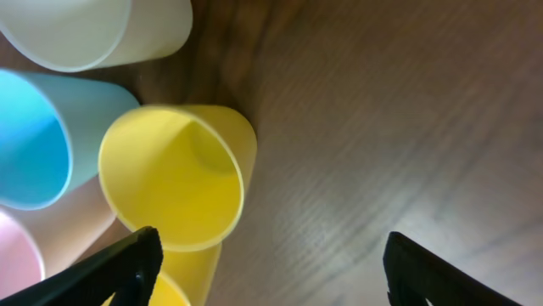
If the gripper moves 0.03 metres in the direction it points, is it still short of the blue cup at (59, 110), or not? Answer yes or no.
Yes
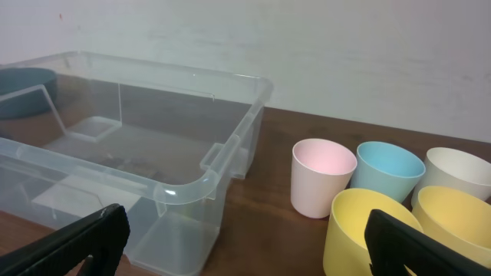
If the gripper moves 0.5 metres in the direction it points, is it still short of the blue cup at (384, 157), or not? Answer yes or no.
No
